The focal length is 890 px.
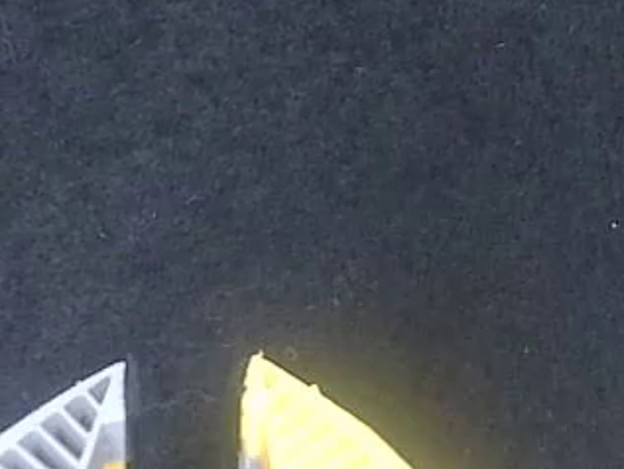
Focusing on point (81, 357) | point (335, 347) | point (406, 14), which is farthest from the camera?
point (406, 14)

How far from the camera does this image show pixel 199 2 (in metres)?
0.190

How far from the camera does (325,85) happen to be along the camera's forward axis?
7.82 inches

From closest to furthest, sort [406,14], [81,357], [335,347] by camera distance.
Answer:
[81,357]
[335,347]
[406,14]

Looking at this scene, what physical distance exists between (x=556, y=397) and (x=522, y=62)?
0.080 meters

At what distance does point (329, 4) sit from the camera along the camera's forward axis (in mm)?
203

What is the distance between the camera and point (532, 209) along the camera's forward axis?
0.708 feet

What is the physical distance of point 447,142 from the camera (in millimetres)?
209

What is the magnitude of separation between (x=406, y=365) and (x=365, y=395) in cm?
1.2

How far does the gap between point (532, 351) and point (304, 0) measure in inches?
3.71

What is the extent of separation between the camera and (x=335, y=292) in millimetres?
190

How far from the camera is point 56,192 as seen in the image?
0.170 meters

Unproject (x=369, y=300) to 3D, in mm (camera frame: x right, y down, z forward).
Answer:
(12, 14, 193)

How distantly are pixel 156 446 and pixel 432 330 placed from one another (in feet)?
0.217

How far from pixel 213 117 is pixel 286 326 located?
46 millimetres

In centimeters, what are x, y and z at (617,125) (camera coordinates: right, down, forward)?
(7.5, -2.7, 23.1)

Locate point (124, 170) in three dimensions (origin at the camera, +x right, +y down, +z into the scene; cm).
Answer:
(-3.7, -1.3, 17.7)

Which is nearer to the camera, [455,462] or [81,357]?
[81,357]

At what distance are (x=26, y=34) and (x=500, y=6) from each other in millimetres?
113

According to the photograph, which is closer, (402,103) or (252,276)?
(252,276)

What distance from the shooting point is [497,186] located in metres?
0.213

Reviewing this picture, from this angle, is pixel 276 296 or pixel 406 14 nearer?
pixel 276 296

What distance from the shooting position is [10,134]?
169 millimetres
